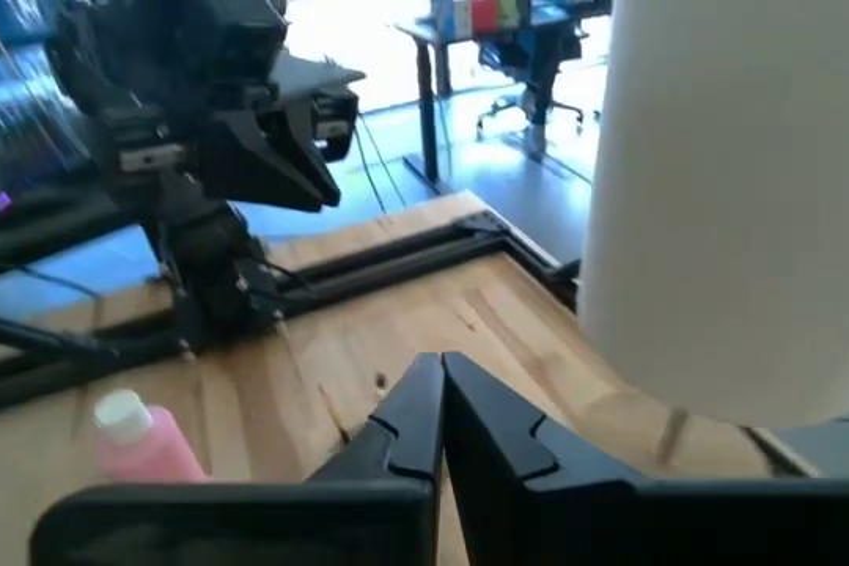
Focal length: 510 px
To tow the white cap at (123, 415) closer to the centre of the photo, which side of it should the rope be tied to, right or left?
right
If the image is given a quarter turn clockwise, would the white cap at (123, 415) end up below or above the tall white cylinder at (738, 315)?
above
From the viewpoint of someone standing in front of the camera but facing toward the lens, on which side, left or right, does the pale pink bottle at (143, 448) sit relative to the tall white cylinder at (738, 315)?
right
If the image is split into two equal columns numbered 0 and 1 from the left, which holds the pale pink bottle at (143, 448), column 0 or column 1?
column 0
